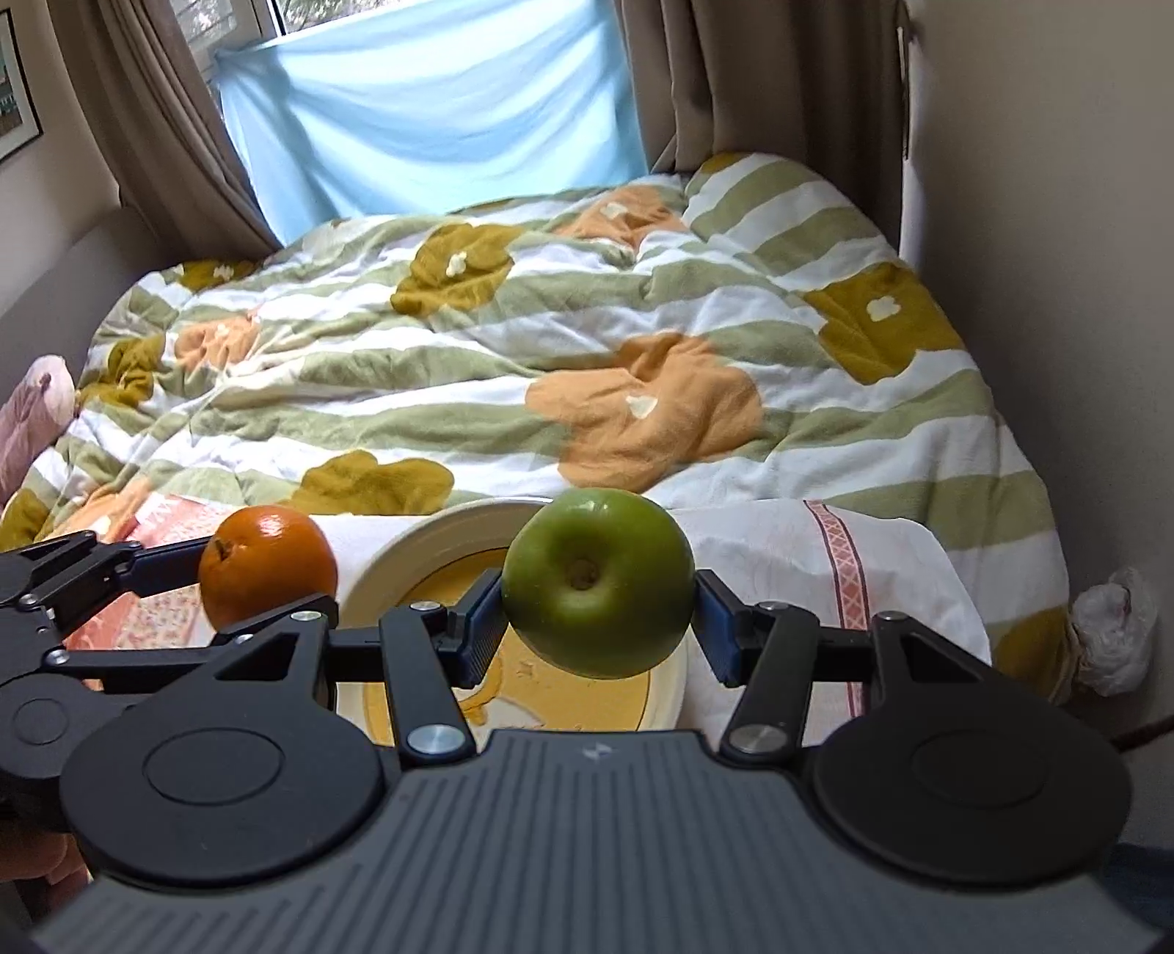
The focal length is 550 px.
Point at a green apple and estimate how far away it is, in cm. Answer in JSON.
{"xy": [599, 582], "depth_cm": 11.8}
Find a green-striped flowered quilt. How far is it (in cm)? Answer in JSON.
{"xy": [514, 368], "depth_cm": 74.3}
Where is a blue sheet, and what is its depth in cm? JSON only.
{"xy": [441, 103], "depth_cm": 116.7}
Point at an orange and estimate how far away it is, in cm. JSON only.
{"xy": [266, 566], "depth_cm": 14.9}
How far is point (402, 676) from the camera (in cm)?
7.3
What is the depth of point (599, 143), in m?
1.234
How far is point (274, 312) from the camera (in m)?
0.982
